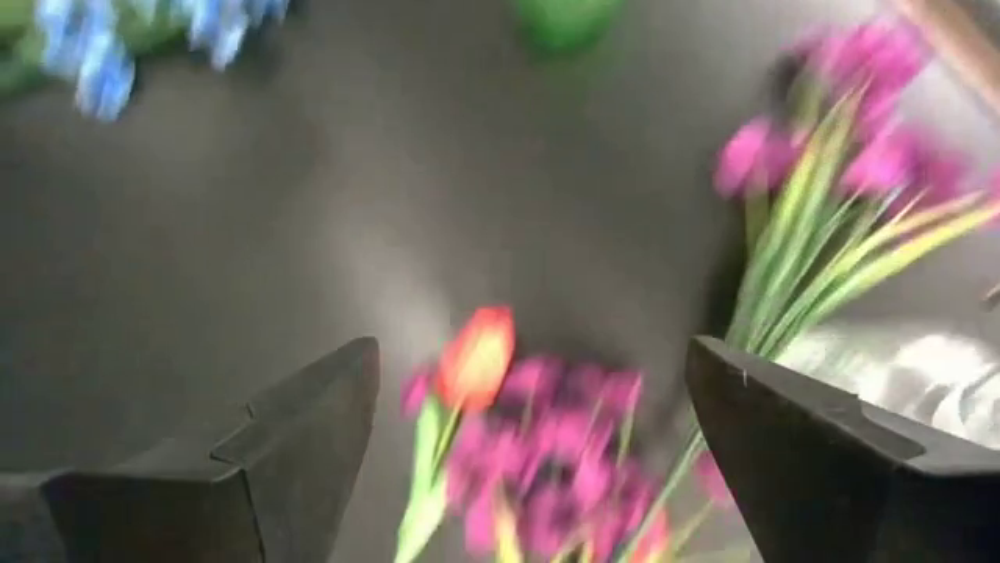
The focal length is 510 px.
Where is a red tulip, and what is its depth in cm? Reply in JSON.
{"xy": [477, 354], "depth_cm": 27.7}
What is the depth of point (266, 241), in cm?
31.4
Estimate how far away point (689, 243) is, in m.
0.290
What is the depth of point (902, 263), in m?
0.255
